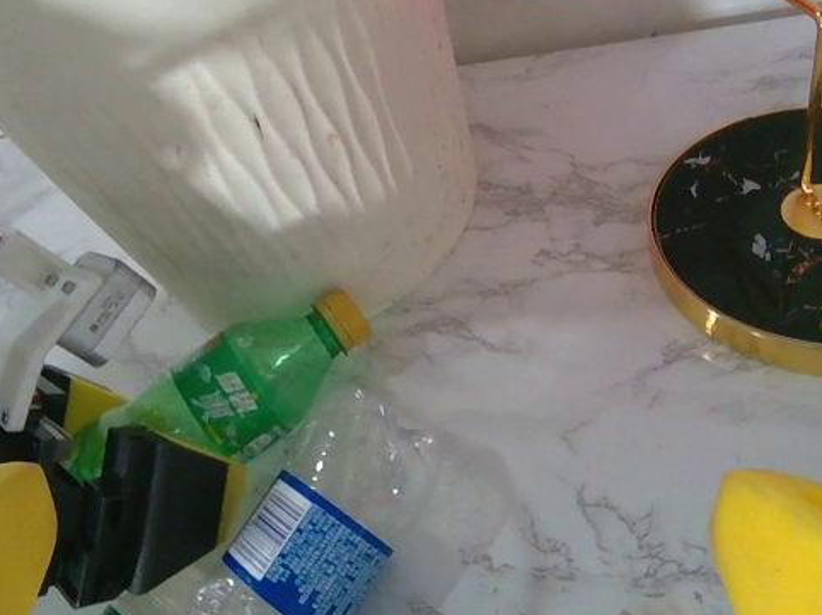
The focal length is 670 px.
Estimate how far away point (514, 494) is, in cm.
29.1
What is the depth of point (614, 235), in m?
0.367
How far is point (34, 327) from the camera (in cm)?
25.9
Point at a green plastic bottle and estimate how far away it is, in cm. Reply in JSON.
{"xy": [232, 399], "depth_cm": 31.2}
